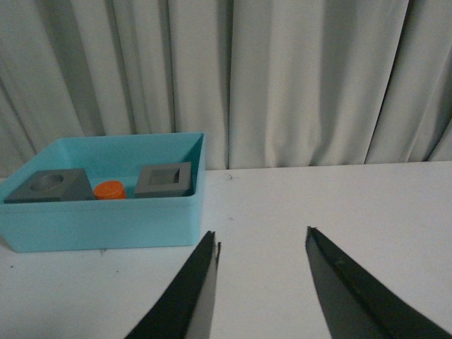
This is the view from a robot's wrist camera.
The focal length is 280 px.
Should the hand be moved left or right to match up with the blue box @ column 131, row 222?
left
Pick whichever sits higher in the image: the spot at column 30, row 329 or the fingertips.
the fingertips
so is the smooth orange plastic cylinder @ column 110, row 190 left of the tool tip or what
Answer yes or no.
yes
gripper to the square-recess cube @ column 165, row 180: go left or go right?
left
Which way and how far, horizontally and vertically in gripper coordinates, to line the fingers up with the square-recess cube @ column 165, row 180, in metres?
left: 0.113 m and down: 0.183 m
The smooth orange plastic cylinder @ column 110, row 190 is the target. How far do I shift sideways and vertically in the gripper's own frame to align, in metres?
left: 0.198 m and down: 0.184 m
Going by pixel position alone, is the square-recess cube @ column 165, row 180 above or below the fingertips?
above
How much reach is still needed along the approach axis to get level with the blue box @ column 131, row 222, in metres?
0.251 m
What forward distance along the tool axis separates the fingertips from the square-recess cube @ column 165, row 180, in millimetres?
335 mm
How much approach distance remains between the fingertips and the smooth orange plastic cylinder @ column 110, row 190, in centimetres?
30.5 cm
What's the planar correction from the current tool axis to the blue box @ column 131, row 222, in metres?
left: 0.152 m and down: 0.206 m
